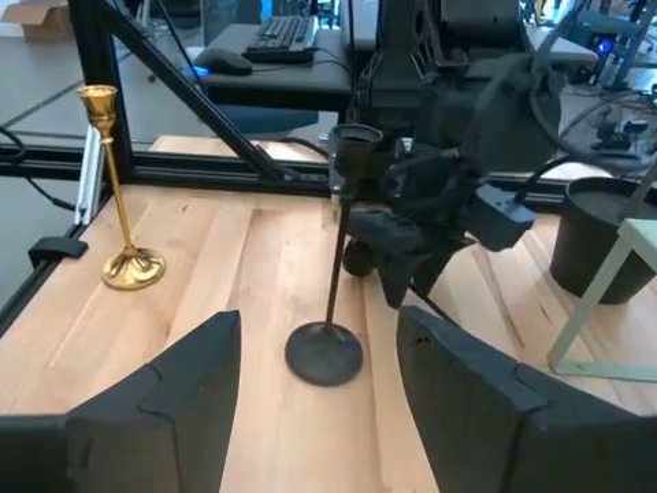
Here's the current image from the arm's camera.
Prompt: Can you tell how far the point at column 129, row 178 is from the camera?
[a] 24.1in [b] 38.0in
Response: [a] 24.1in

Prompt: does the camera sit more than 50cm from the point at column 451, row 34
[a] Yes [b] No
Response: [b] No

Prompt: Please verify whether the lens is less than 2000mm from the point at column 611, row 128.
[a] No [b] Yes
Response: [a] No

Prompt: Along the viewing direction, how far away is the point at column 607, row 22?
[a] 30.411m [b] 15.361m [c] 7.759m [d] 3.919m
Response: [d] 3.919m

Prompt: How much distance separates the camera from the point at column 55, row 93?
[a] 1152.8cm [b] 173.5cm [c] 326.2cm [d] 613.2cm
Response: [c] 326.2cm

